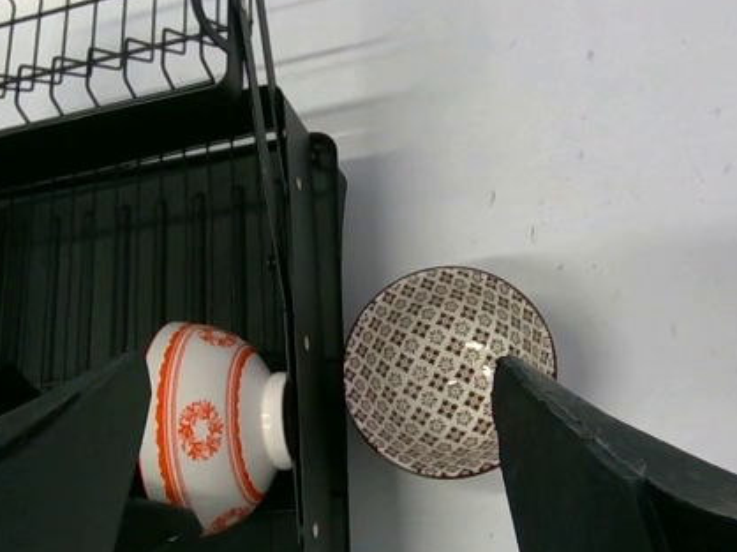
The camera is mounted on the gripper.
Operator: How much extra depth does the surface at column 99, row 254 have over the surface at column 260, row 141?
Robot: 12.2 centimeters
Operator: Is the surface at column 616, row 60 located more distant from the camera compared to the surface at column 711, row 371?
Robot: yes
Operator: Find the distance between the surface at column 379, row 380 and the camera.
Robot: 41.3 centimeters
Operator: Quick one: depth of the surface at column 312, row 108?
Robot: 52.1 centimeters
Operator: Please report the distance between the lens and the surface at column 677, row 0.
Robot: 47.3 centimeters
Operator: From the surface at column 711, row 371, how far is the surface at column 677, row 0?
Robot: 25.0 centimeters
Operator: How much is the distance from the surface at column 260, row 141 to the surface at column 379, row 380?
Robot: 15.4 centimeters
